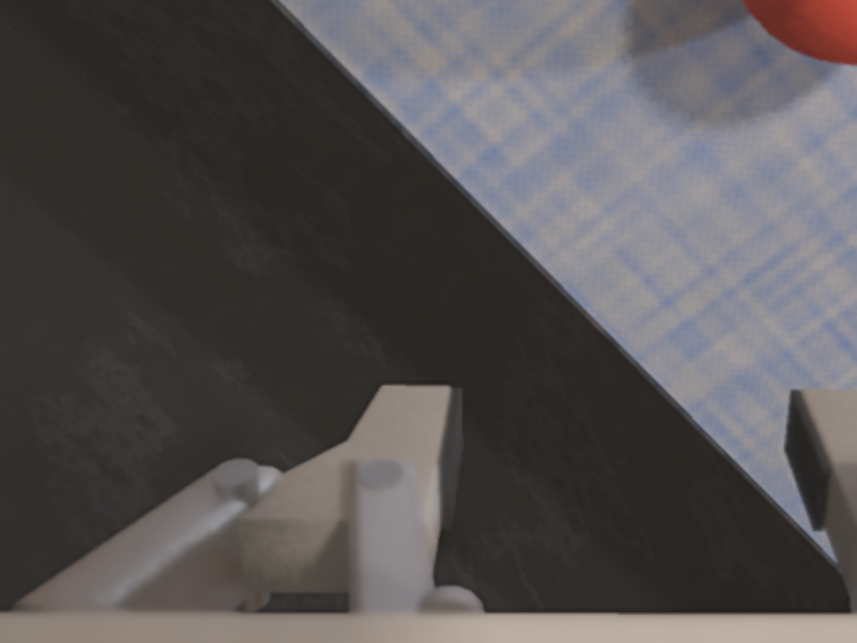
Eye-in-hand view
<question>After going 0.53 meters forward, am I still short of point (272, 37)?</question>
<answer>no</answer>
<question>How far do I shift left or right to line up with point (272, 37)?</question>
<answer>left: 0.132 meters</answer>
